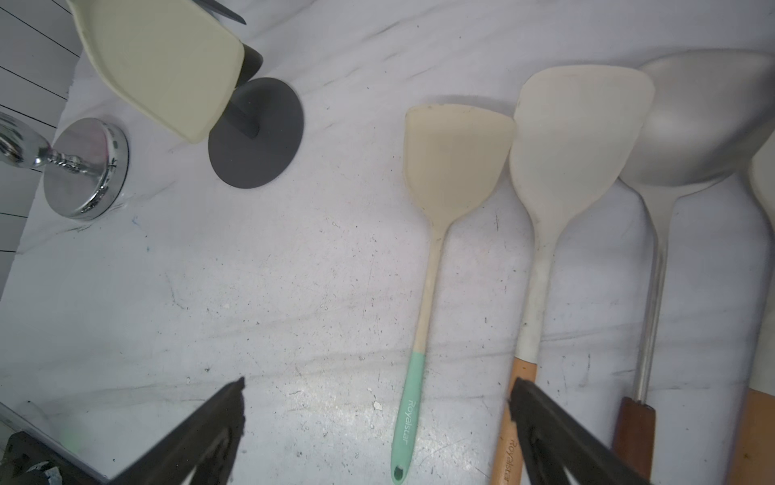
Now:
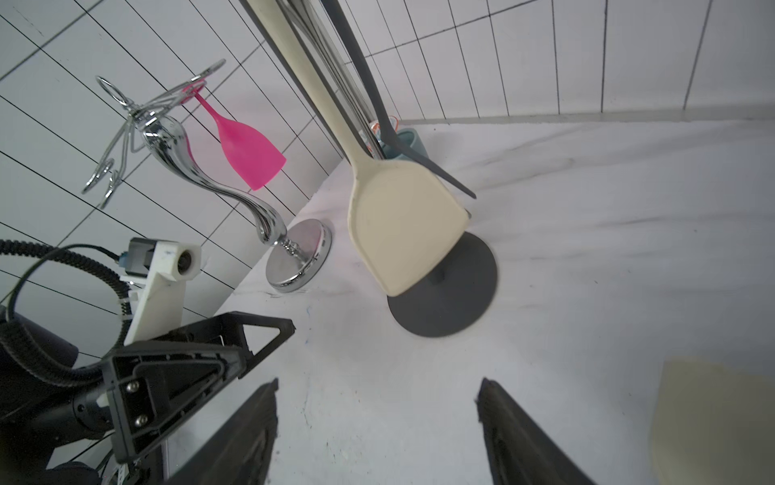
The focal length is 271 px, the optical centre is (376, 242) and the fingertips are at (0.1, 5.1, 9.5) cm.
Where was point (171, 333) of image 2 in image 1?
out of view
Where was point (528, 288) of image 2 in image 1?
[326, 111]
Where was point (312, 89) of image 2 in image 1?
out of view
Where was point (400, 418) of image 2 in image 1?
[259, 254]
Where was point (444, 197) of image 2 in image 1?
[203, 18]
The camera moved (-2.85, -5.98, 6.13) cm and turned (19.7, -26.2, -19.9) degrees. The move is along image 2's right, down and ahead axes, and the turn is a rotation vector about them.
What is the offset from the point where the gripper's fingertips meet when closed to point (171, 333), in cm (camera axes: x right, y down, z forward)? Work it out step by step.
In image 1: out of view, so can't triangulate
Estimated depth ≈ 24.6 cm
Right of the camera ≈ -18.6 cm
Down from the camera ≈ 7.7 cm
Offset = (right, down, depth) - fingertips = (-18.6, 7.7, 24.6) - (0.1, 5.1, 9.5) = (-18.7, 2.6, 15.1) cm
Between the fingers? no
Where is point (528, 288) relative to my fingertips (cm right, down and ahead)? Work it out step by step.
In image 1: (326, 111)
Lens distortion: small, but non-square pixels can throw off triangulation
Estimated depth ≈ 27.6 cm
Right of the camera ≈ 15.5 cm
Down from the camera ≈ 4.4 cm
Offset = (right, down, depth) - fingertips = (15.5, 4.4, 27.6) - (0.1, 5.1, 9.5) = (15.4, -0.7, 18.1) cm
Between the fingers? no
